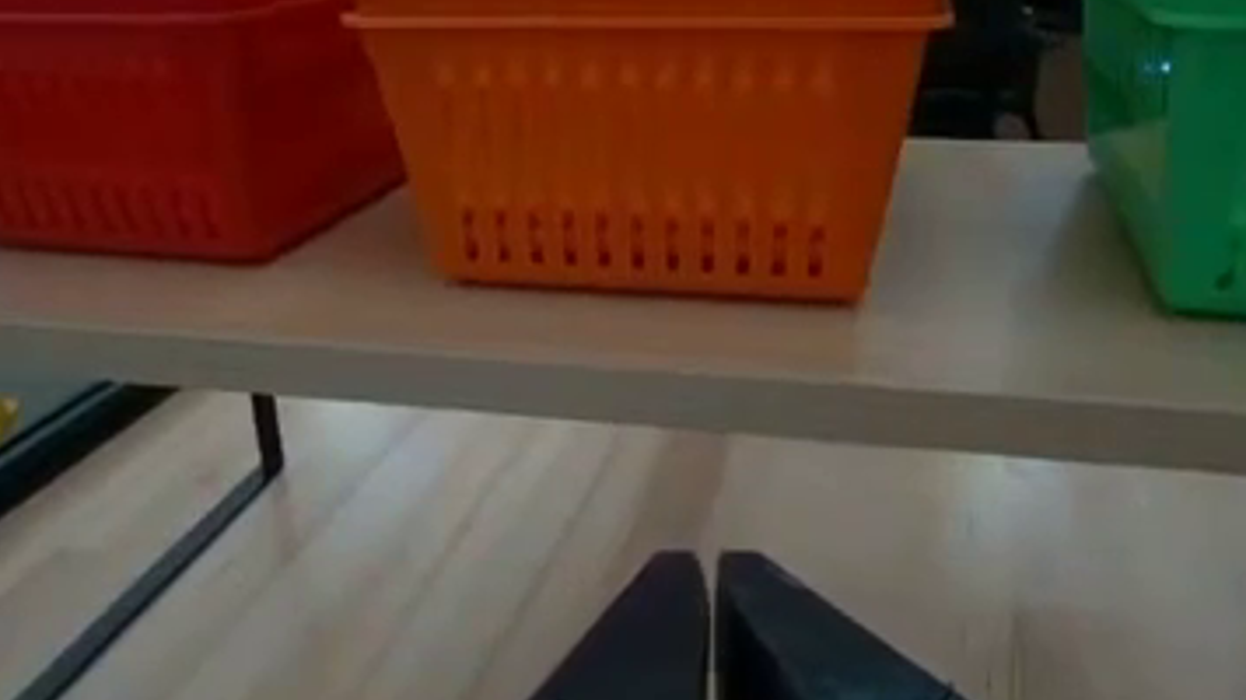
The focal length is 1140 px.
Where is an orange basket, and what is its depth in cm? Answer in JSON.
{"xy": [656, 155], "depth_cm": 22.1}
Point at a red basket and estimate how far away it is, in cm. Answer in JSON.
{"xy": [173, 138], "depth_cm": 24.5}
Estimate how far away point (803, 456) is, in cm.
46.4
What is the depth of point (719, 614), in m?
0.10
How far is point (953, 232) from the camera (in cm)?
27.3
